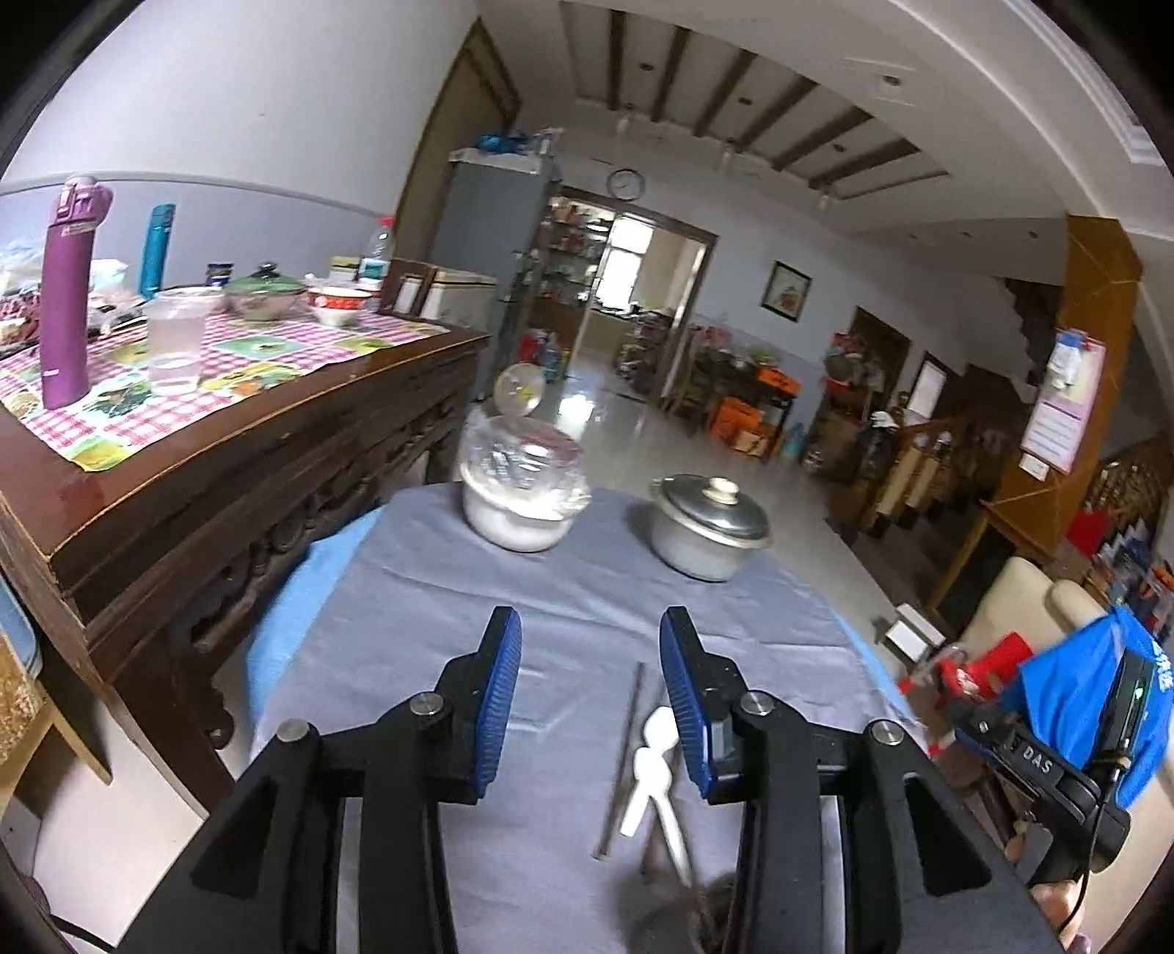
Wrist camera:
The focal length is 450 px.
**Question:** How broad is the metal pot at 706,525?
**Answer:** 19.5 centimeters.

**Question:** From this vantage point, how far off is the dark carved wooden sideboard at 202,564?
**Answer:** 26.2 centimeters.

